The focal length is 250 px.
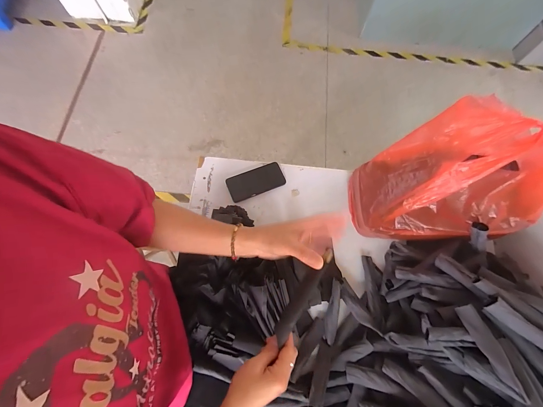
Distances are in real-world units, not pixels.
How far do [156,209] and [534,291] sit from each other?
2.390 ft

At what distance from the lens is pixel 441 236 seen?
23.48 inches

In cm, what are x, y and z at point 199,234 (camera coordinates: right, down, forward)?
(-11.9, 5.1, 40.8)

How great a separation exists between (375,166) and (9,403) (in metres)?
0.659

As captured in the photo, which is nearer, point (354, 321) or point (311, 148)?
point (354, 321)

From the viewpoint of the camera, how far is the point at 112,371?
24.9 cm

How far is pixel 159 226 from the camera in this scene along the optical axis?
0.400 meters

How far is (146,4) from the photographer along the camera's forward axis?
2049 mm

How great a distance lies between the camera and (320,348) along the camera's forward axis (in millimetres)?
587

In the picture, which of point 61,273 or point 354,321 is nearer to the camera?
point 61,273

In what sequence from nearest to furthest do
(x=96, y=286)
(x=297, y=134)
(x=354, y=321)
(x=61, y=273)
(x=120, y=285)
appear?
(x=61, y=273) < (x=96, y=286) < (x=120, y=285) < (x=354, y=321) < (x=297, y=134)

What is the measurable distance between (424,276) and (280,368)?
39.6 cm

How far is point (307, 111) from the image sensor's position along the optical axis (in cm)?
173.7

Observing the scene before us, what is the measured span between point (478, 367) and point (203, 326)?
0.531 meters

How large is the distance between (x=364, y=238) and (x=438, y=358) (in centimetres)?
29.8

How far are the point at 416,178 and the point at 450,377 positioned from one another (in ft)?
1.278

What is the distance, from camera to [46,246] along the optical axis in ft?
0.703

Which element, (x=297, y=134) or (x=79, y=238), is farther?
(x=297, y=134)

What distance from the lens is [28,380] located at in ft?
0.602

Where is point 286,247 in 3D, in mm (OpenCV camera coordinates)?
(23, 67, 372)

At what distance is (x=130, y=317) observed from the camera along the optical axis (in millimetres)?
282

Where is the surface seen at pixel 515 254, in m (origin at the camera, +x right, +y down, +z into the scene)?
(0.657, 0.138, 0.665)

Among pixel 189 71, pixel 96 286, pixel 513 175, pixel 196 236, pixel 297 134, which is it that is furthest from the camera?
pixel 189 71
